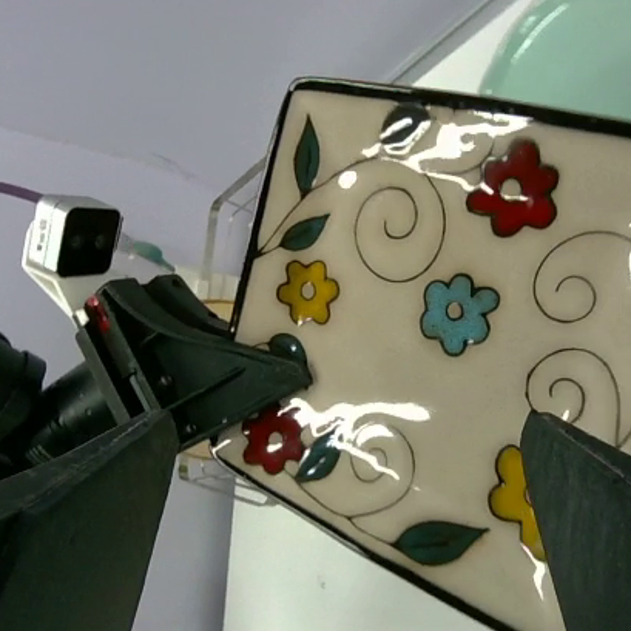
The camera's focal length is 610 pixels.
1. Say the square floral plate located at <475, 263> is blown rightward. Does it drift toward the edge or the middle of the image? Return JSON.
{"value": "the edge"}
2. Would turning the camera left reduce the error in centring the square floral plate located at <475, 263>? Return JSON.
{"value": "no"}
